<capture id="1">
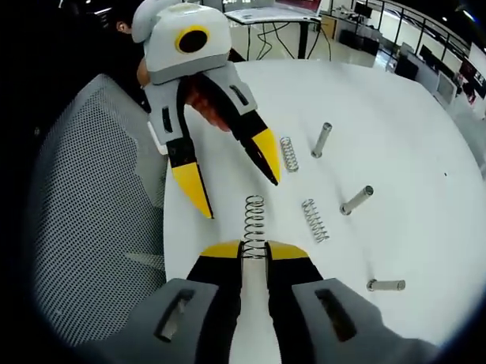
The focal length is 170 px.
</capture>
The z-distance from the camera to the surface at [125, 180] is 19.3 cm.
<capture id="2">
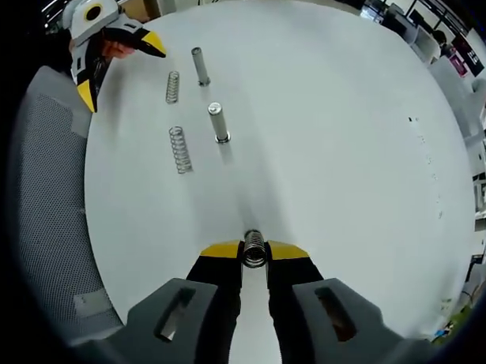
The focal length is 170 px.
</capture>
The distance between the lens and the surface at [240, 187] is 16.8 cm.
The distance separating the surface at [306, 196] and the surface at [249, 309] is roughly 13.4 cm.
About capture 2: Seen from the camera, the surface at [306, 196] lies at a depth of 16.7 cm.
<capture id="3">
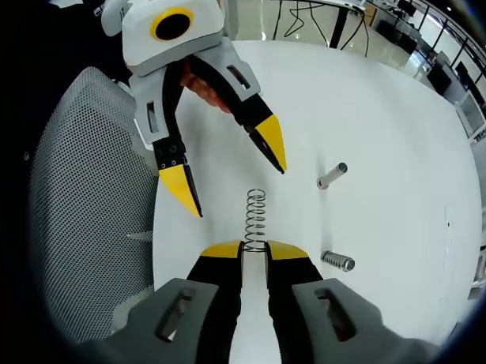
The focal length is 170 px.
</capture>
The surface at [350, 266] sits 12.0 cm from the camera.
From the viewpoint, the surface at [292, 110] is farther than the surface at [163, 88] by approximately 14.9 cm.
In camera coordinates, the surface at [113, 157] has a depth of 17.8 cm.
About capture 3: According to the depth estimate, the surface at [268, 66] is 29.6 cm from the camera.
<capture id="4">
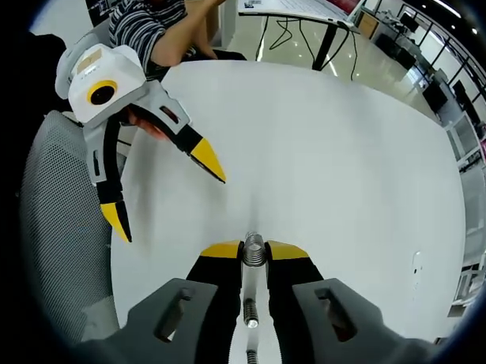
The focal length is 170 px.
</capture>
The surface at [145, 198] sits 22.0 cm from the camera.
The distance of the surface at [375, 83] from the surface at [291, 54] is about 114.0 cm.
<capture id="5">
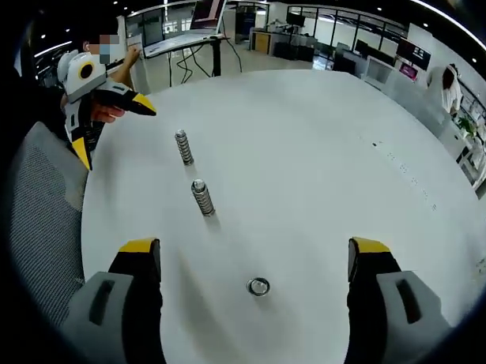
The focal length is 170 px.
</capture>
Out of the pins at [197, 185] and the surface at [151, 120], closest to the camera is the pins at [197, 185].
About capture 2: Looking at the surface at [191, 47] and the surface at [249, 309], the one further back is the surface at [191, 47].
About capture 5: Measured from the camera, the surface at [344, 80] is 59.1 cm away.
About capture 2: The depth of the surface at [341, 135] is 18.8 cm.
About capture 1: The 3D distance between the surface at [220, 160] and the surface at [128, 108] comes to 17.8 cm.
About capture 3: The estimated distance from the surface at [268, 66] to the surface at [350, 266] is 37.7 cm.
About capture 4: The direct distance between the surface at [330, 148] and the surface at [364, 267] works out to 21.5 cm.
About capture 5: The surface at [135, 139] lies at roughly 30.9 cm from the camera.
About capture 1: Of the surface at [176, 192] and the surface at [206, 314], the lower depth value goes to the surface at [206, 314].
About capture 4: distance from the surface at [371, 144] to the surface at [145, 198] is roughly 42.6 cm
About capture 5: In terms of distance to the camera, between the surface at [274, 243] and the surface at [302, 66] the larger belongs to the surface at [302, 66].
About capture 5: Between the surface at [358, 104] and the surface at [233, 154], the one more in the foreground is the surface at [233, 154].
